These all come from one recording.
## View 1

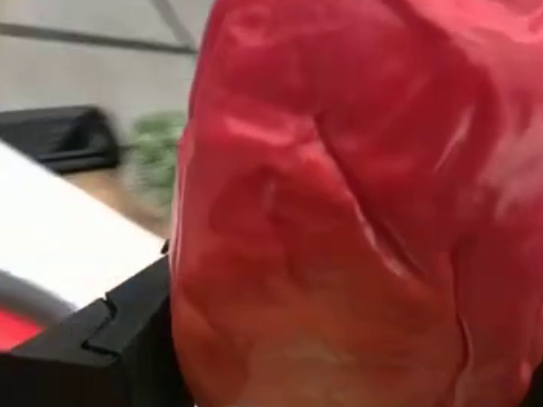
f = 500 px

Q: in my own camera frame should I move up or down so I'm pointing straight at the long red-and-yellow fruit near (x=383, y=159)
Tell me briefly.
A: Up in the wrist-cam view.
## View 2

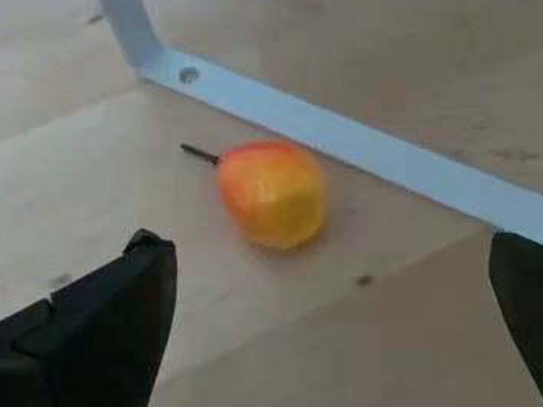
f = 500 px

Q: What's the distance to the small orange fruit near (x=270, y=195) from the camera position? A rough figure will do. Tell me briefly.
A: It's about 13 cm away.
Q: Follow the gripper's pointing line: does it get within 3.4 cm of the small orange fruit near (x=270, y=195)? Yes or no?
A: yes
